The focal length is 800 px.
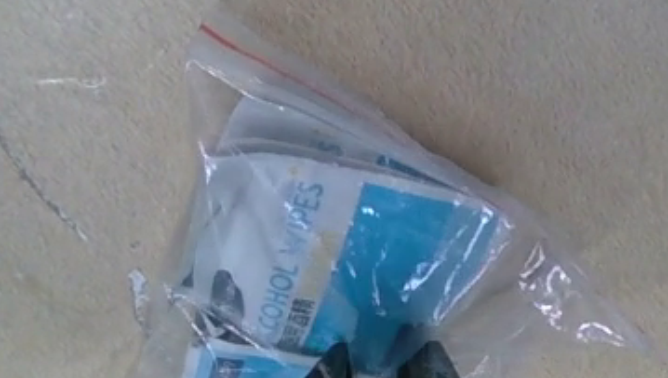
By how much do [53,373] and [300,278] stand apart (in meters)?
0.060

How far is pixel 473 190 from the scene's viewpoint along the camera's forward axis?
0.133 metres

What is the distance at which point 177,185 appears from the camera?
139 mm

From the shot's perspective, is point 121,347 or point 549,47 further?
point 121,347

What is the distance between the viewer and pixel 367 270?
13.8 centimetres

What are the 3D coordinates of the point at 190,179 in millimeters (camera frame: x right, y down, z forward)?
(-24, -1, 138)

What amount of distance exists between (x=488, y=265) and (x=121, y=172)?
65 mm

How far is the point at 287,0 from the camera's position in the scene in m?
0.120

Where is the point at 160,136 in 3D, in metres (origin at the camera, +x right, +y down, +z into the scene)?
(-0.027, -0.008, 0.134)

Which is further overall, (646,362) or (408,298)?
(646,362)

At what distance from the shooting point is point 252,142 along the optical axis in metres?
0.132

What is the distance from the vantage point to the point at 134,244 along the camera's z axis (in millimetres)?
147

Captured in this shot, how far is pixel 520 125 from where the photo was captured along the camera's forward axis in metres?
0.132

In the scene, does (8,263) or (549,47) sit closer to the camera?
(549,47)

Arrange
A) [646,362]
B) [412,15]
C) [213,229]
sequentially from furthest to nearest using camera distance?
1. [646,362]
2. [213,229]
3. [412,15]

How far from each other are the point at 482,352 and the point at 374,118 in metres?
0.060

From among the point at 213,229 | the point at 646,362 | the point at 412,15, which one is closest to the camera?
the point at 412,15

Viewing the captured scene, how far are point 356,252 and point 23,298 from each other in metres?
0.064

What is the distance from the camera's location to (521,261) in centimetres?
14.7

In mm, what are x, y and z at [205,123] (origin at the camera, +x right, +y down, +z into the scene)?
(-20, -10, 132)

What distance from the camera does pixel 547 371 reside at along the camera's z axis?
16.5 cm

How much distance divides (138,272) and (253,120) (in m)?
0.040

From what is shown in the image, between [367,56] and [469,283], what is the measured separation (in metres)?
0.045
